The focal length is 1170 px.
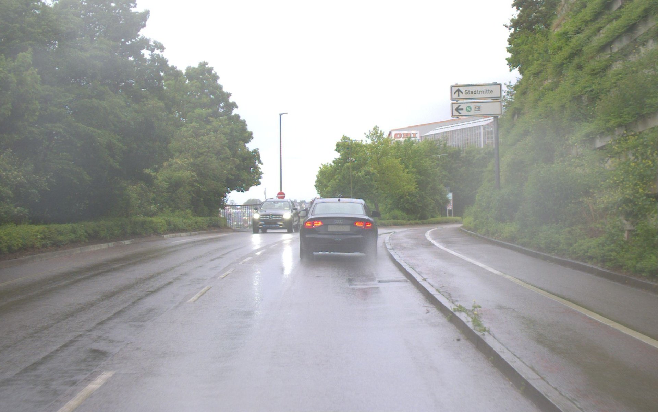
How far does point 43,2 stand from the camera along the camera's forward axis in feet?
107

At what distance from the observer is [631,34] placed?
2523cm

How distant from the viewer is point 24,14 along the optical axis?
32.1m

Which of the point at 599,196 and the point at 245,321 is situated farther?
the point at 599,196

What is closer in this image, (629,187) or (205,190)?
(629,187)

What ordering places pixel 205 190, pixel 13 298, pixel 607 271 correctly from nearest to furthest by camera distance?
pixel 13 298, pixel 607 271, pixel 205 190

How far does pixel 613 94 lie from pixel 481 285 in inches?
407

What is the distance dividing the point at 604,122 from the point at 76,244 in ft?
43.0

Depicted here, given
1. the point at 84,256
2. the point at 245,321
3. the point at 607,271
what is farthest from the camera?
the point at 84,256

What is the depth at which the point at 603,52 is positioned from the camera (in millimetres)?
28018

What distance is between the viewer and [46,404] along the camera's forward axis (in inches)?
331

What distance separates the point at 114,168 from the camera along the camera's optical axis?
35285 mm

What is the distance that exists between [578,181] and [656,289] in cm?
930

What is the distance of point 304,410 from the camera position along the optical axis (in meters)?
8.23

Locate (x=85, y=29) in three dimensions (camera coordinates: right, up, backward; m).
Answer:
(-7.38, 5.21, -35.82)

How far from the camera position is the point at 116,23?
37.5m

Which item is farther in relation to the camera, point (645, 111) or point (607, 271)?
point (645, 111)

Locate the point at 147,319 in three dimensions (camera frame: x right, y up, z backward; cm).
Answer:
(-211, -138, -1383)

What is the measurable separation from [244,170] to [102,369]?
52.7 meters

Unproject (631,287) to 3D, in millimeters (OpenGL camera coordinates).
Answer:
(4153, -1153, -16016)

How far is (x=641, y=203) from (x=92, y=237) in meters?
15.9

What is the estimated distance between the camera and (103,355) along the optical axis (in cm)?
1085

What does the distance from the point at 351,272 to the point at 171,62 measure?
15.1 meters
